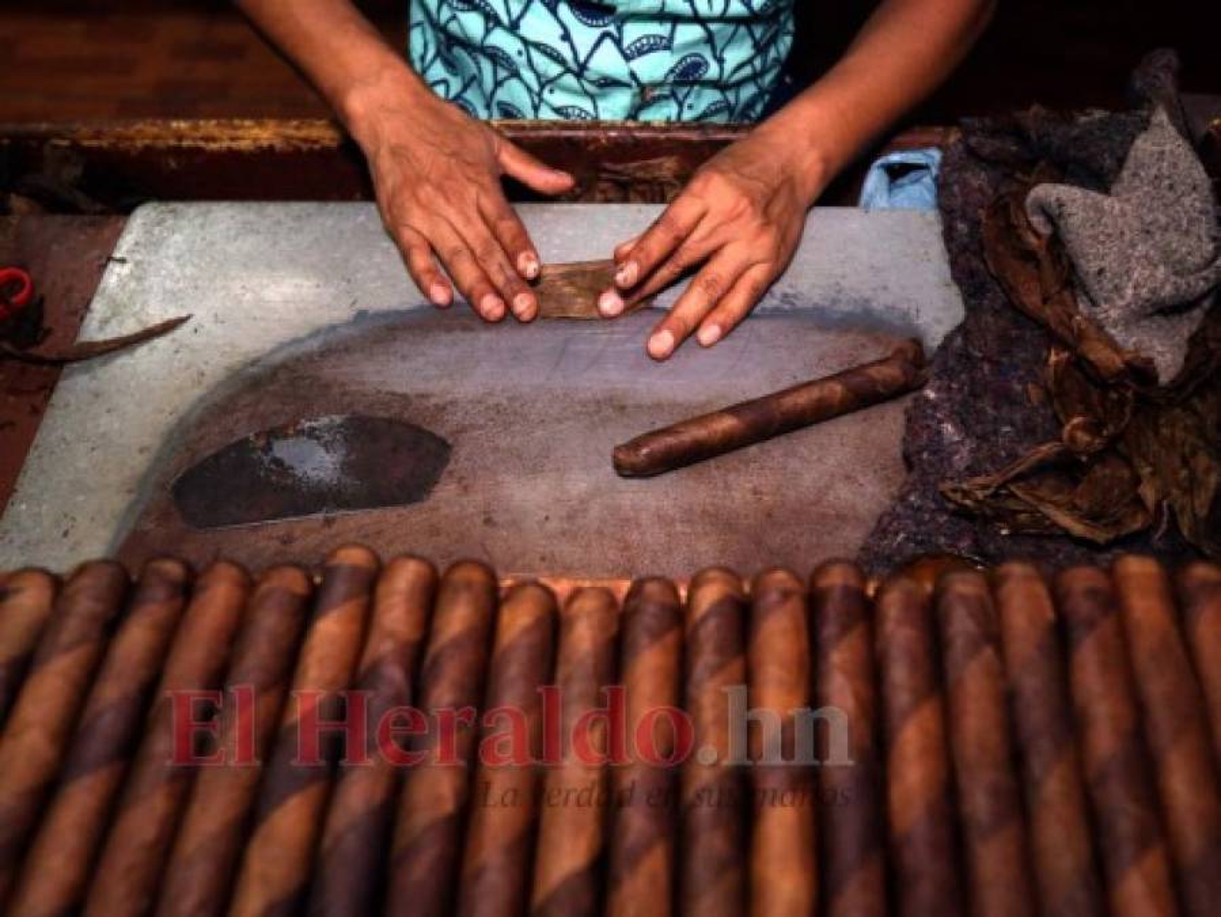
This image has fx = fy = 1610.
Q1. Estimate the cigar at x=770, y=415's real width, not how big it looks in the image.
A1. 2.1 cm.

Q2. In the real world, how long is the cigar at x=770, y=415?
A2. 17.0 cm.

